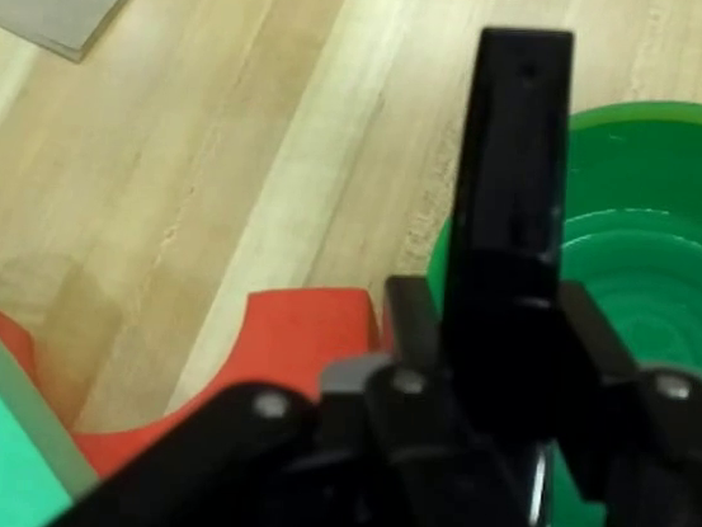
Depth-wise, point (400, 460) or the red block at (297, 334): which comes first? point (400, 460)
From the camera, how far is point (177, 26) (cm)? 35.3 centimeters
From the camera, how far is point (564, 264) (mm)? 284 millimeters
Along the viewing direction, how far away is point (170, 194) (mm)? 327 millimeters
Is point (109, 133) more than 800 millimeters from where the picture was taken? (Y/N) N
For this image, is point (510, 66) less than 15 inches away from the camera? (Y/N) Y
